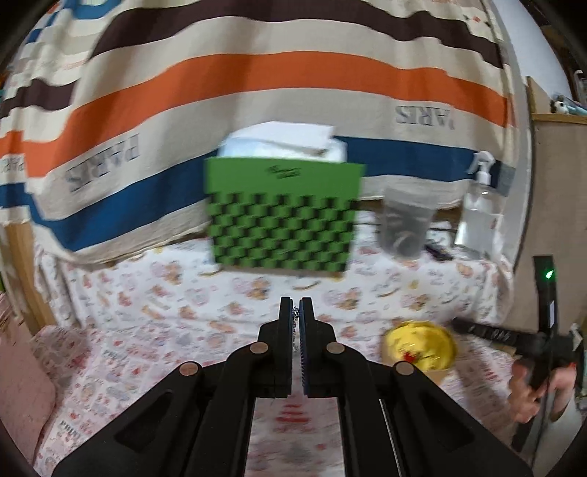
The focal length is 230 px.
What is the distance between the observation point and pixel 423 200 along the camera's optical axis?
0.286 m

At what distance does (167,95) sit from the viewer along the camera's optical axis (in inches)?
8.10

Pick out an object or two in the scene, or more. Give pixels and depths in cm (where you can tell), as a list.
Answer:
- striped blanket (257, 73): 26.8 cm
- thin silvery chain (294, 316)
- green checkered box (283, 217): 25.2 cm
- spray bottle (481, 206): 32.0 cm

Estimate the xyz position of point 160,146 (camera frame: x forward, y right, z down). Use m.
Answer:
(0.232, -0.169, -0.126)

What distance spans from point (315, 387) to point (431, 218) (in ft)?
1.090

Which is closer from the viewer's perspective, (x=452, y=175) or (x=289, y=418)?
(x=289, y=418)

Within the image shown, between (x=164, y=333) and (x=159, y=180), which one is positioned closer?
(x=159, y=180)

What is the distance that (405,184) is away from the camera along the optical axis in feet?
1.177

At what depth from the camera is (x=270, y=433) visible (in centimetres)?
18.7

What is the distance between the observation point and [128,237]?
0.270 meters

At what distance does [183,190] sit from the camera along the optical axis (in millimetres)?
283

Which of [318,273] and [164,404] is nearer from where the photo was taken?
[164,404]

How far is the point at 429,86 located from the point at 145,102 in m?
0.436

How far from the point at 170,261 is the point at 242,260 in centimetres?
12.2

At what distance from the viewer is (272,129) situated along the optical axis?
26.4cm

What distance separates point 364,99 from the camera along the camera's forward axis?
0.289 meters

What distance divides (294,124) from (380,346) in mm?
367

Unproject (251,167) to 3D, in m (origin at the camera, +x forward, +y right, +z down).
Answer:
(0.230, -0.044, -0.084)
